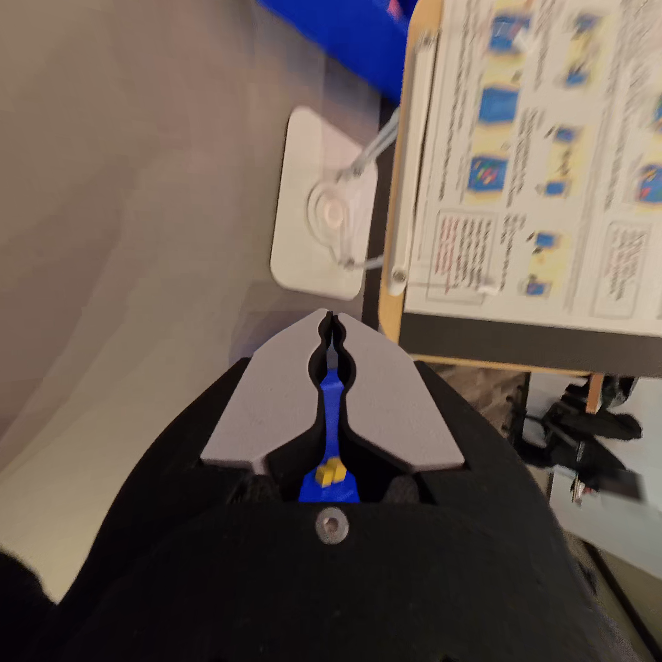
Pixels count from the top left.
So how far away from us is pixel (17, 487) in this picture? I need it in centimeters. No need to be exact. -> I'd estimate 24 centimeters.
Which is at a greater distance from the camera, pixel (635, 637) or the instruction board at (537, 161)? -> Farther: pixel (635, 637)
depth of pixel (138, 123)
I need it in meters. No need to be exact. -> Approximately 0.26 meters.
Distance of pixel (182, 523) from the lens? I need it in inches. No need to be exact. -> 2 inches from the camera.
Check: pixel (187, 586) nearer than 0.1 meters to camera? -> yes
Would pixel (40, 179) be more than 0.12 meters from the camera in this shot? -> yes
